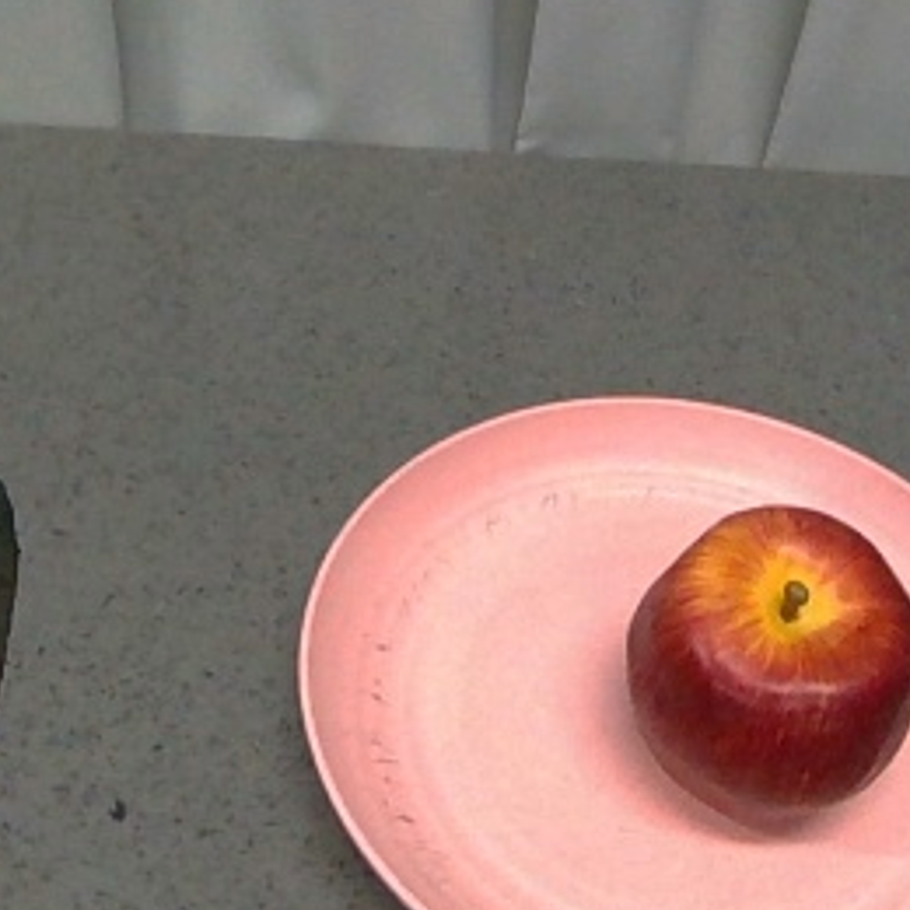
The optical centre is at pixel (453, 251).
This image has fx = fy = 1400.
> What translation vector, in centimeters, points from the camera to the apple? Axes: x forward, y left, z up.
(36.2, -8.5, -9.9)
